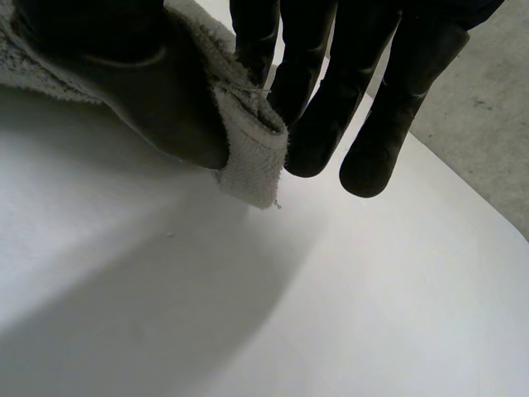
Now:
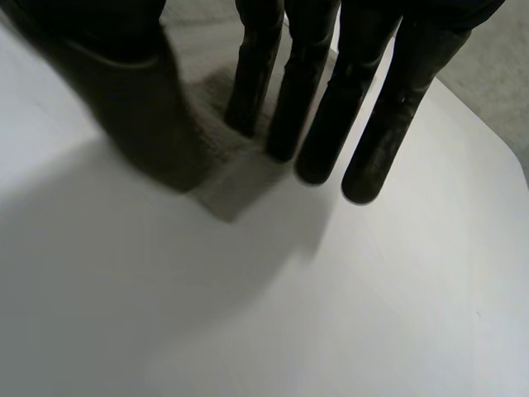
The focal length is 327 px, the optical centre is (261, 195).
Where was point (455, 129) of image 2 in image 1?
[464, 224]
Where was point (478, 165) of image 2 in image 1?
[487, 264]
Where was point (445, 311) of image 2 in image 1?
out of view
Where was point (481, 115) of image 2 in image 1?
[491, 201]
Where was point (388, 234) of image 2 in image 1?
[392, 367]
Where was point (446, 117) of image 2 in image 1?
[455, 211]
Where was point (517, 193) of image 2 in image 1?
out of view
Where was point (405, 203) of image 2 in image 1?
[411, 326]
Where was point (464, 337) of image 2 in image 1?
out of view
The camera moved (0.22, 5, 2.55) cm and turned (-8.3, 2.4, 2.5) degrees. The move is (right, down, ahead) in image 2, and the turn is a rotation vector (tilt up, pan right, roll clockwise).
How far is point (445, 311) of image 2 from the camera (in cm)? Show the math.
Match in image 1: out of view, so can't triangulate
Depth ≈ 18.4 cm
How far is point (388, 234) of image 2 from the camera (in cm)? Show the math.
Match in image 1: (392, 367)
Lens distortion: small
With the camera's turn undone = (392, 367) rotated by (8.3, -2.4, -2.5) degrees = (375, 303)
Disparity in y = 303 − 234 = 69 px
Pixels from centre = 303 − 195 = 108 px
Depth = (focal length × move down − pixels from centre × move ahead) ÷ disparity = (327 × 5 − 108 × 2.55) ÷ 69 = (1635 − 275.4) ÷ 69 = 1359.6 ÷ 69 = 19.7 cm
